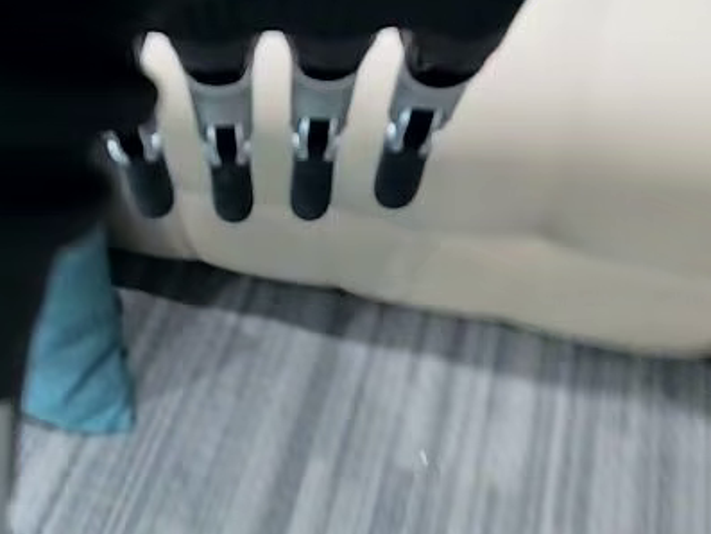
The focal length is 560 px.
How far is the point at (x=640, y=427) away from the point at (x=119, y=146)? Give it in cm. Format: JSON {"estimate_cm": 65.7}
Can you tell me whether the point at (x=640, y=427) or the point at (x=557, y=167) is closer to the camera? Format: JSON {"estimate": "point at (x=557, y=167)"}
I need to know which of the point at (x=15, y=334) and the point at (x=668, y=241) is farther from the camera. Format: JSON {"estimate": "point at (x=668, y=241)"}
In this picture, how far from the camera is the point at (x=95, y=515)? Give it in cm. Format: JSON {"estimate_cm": 57.5}
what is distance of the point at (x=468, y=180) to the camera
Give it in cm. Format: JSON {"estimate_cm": 48.9}
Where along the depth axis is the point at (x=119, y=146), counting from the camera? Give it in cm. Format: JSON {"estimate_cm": 14.3}
